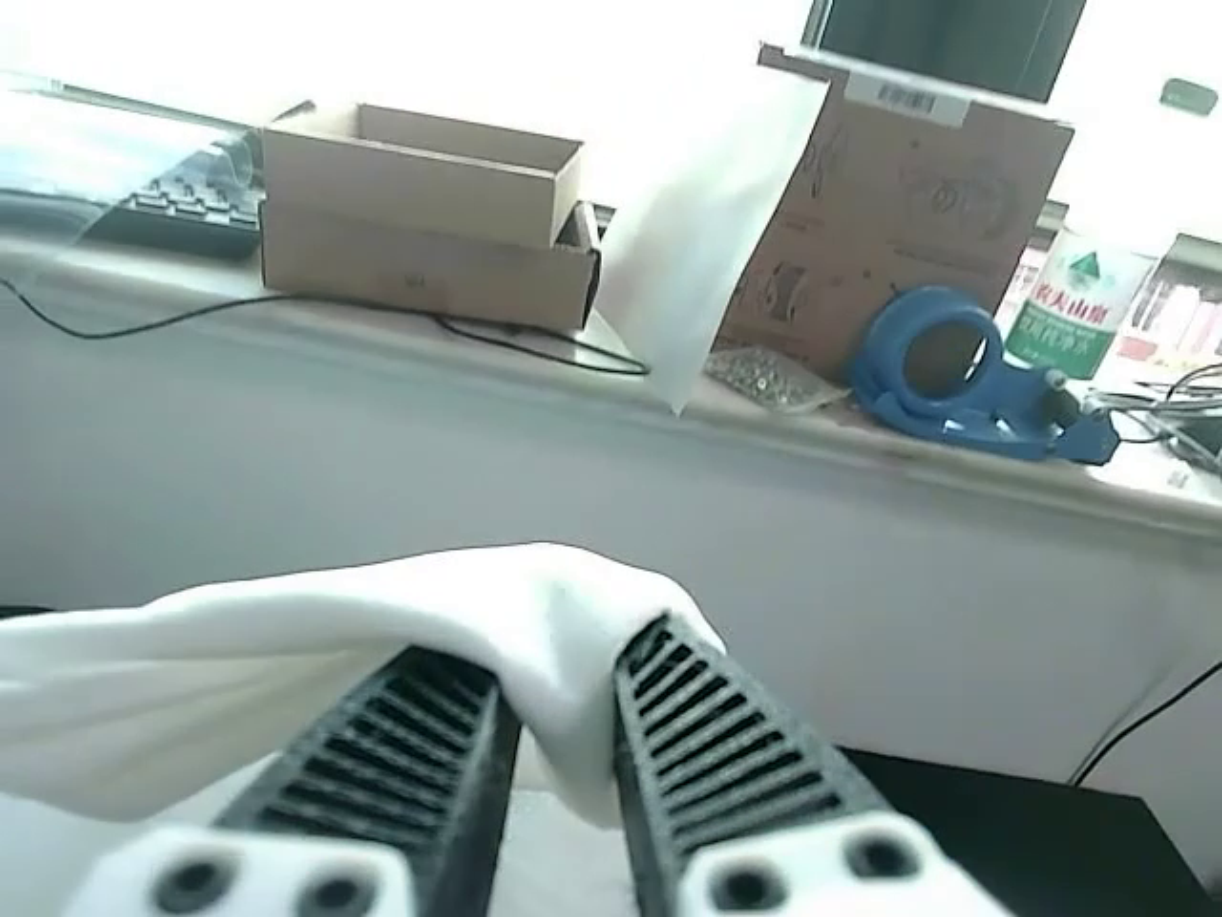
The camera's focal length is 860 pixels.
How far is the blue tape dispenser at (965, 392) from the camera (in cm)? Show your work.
True size ≈ 13.9 cm
Opposite edges: (875, 318), (1044, 458)
Apparent size = √((1044 - 875)² + (458 - 318)²) = 219 px
Depth = focal length × true size / apparent size = 860 × 13.9 / 219 = 54.6 cm
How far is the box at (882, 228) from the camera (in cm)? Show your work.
True size ≈ 16.3 cm
Opposite edges: (852, 355), (920, 77)
Apparent size = √((920 - 852)² + (355 - 77)²) = 286 px
Depth = focal length × true size / apparent size = 860 × 16.3 / 286 = 49.0 cm
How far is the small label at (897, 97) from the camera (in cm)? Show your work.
True size ≈ 6.9 cm
Opposite edges: (846, 84), (964, 114)
Apparent size = √((964 - 846)² + (114 - 84)²) = 122 px
Depth = focal length × true size / apparent size = 860 × 6.9 / 122 = 48.6 cm
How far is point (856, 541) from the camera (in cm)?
57.1
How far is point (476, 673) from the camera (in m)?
0.112
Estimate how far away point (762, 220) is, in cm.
43.5
